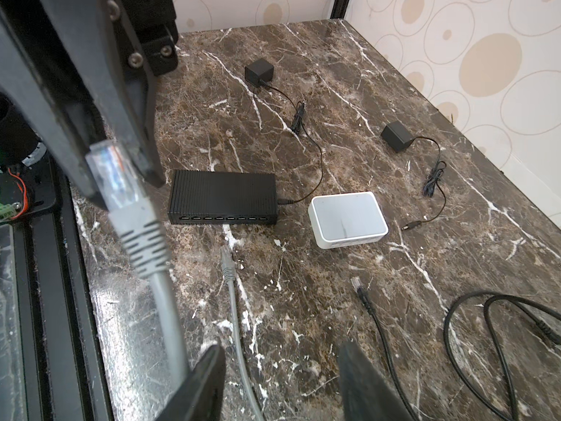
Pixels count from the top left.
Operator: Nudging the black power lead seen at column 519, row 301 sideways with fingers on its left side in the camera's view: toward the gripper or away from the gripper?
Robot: Away from the gripper
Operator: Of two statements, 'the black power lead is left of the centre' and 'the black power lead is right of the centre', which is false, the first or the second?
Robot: The first
